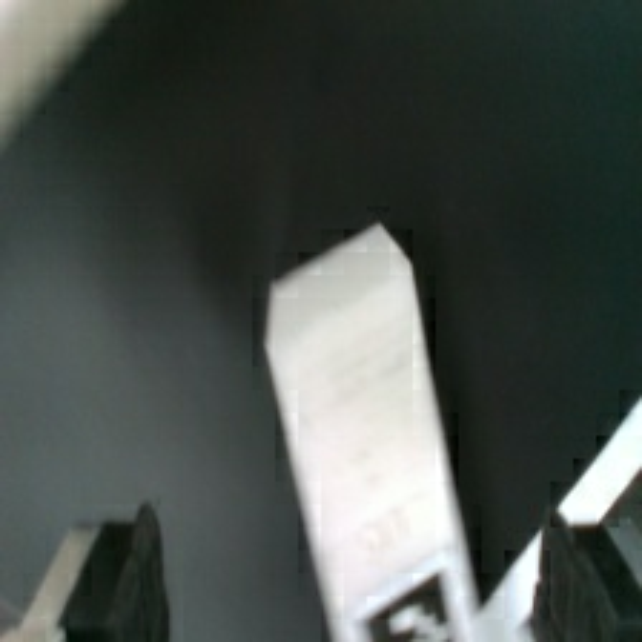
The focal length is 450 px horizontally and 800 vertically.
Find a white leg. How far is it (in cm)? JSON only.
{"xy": [368, 431], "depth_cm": 9.6}
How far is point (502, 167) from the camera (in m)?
0.12
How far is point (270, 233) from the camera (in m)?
0.12
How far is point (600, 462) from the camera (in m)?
0.14
